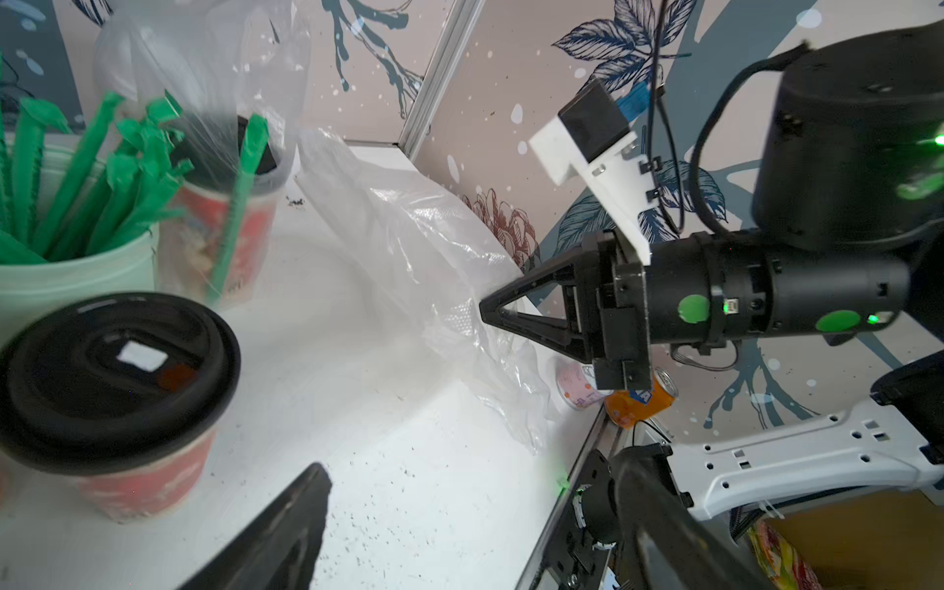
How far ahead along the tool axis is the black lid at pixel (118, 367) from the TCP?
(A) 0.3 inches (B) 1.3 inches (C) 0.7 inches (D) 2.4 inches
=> (D)
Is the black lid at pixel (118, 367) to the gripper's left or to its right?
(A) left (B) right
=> (A)
